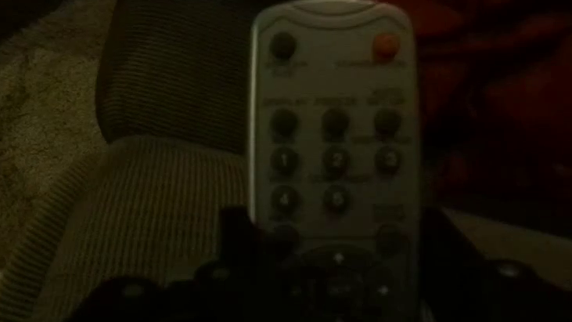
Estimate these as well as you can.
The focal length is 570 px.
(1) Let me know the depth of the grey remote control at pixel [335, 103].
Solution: About 16.0 cm.
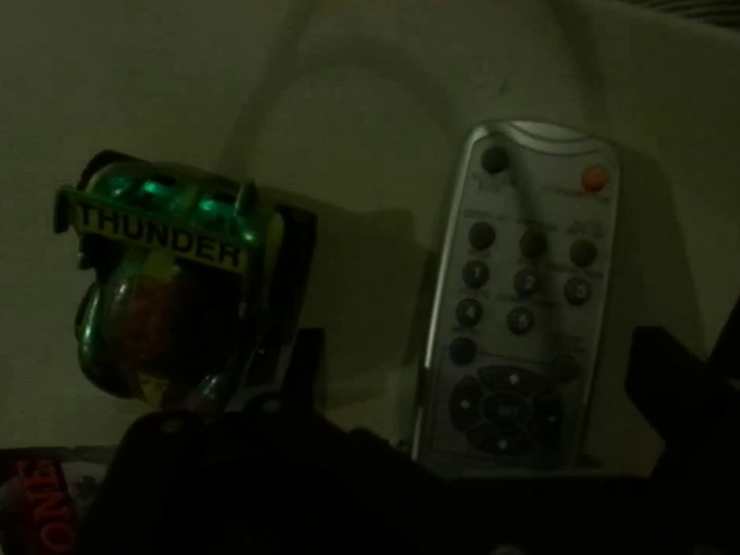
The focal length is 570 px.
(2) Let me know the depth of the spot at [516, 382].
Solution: About 15.3 cm.
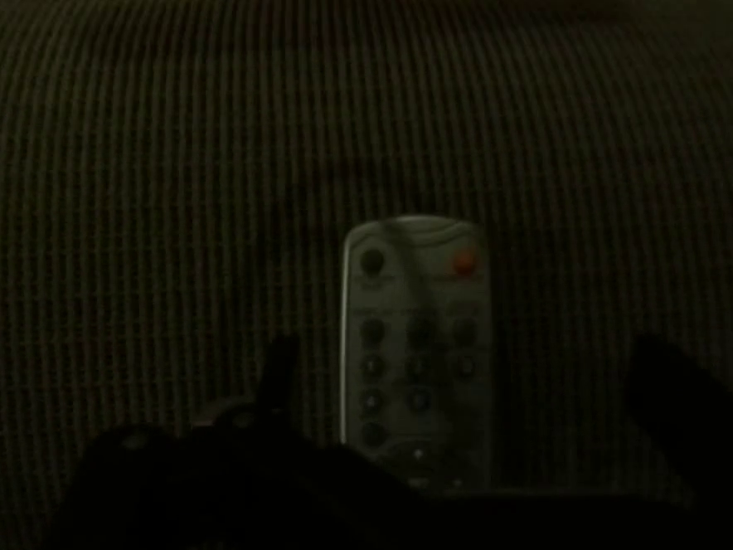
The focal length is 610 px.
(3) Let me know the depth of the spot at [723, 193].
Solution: About 21.1 cm.
